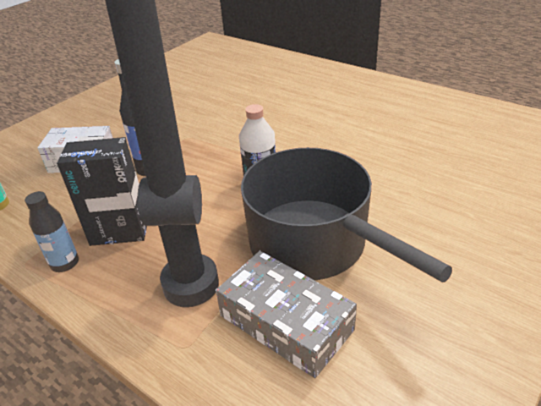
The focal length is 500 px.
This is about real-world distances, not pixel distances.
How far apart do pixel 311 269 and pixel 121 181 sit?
0.323 meters

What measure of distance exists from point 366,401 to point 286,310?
0.477 ft

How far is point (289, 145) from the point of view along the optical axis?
106.6 cm

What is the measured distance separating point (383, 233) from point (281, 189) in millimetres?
272

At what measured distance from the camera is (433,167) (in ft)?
3.192

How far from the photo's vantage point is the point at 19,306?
1851 mm

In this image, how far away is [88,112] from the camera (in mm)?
1240

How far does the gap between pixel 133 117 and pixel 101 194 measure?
0.250 metres

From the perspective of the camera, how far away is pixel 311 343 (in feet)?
2.001

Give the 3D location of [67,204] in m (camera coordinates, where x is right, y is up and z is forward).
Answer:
(-0.388, -0.002, 0.954)

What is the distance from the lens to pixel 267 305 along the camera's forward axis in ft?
2.165

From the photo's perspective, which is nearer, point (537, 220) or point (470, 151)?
point (537, 220)

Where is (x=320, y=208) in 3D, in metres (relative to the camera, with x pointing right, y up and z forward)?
(0.090, -0.010, 0.891)

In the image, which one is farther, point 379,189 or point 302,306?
point 379,189

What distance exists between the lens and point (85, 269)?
2.668 ft

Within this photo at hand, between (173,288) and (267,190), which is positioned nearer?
(173,288)

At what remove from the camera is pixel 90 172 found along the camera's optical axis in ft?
2.503
